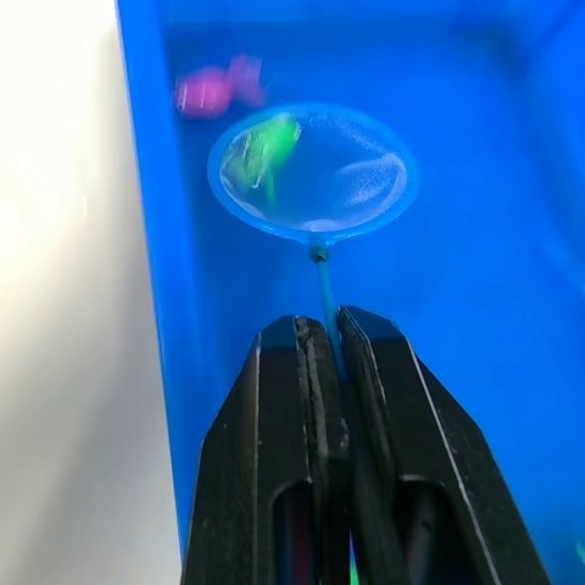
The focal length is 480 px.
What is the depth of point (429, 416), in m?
0.06
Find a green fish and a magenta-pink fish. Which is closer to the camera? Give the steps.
Green fish: at (269, 143), depth ≈ 16.6 cm
Magenta-pink fish: at (204, 94), depth ≈ 19.2 cm
Comparison: 16.6 < 19.2
Closer: green fish
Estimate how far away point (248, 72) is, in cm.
20.1
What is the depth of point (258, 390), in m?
0.07
